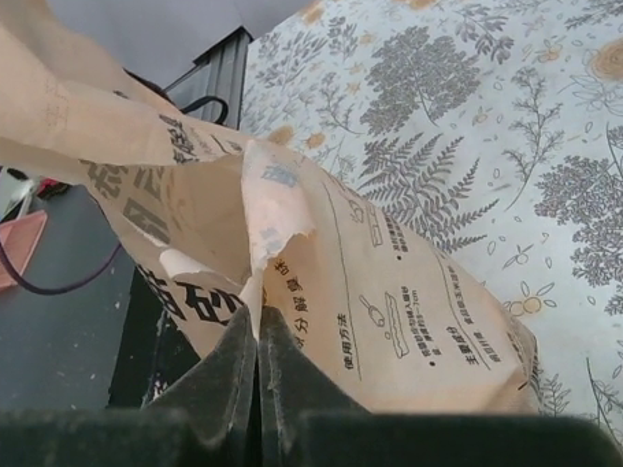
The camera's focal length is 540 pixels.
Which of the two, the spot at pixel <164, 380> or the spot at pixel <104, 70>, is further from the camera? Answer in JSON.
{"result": "spot at pixel <164, 380>"}

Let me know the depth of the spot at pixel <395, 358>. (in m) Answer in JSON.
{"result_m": 0.171}

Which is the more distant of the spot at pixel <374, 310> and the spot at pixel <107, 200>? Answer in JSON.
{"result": "spot at pixel <374, 310>"}

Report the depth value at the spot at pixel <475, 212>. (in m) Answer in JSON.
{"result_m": 0.361}

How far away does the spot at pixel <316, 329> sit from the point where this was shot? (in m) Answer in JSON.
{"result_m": 0.155}

